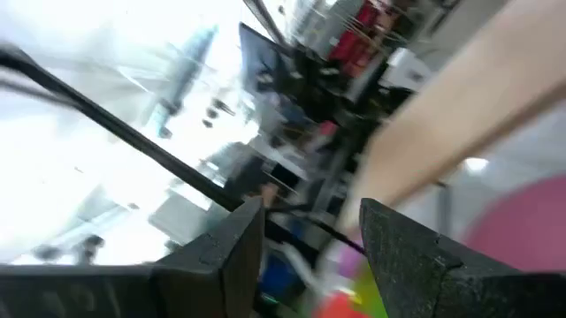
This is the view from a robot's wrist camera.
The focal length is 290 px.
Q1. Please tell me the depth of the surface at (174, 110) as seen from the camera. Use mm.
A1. 3108 mm, roughly.

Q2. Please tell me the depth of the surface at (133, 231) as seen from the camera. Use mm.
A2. 3096 mm, roughly.

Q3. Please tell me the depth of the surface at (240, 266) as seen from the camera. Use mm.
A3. 71 mm, roughly.

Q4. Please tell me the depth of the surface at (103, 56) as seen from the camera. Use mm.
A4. 2177 mm, roughly.

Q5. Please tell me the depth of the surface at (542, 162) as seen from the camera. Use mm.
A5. 328 mm, roughly.

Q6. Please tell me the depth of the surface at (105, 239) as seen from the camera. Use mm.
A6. 3049 mm, roughly.

